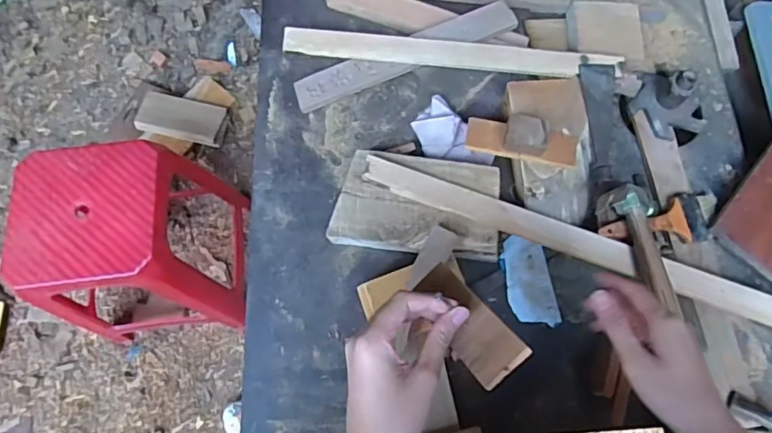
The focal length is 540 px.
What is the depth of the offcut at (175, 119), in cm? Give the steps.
Edge pixels: (137, 109), (225, 128)
True size ≈ 24.5 cm
Size in the image = √((225 - 137)² + (128 - 109)²) = 90 px
Depth = focal length × true size / size in the image = 540 × 24.5 / 90 = 147.0 cm
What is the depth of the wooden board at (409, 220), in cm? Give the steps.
Edge pixels: (330, 218), (498, 239)
True size ≈ 19.9 cm
Size in the image = √((498 - 330)² + (239 - 218)²) = 169 px
Depth = focal length × true size / size in the image = 540 × 19.9 / 169 = 63.6 cm
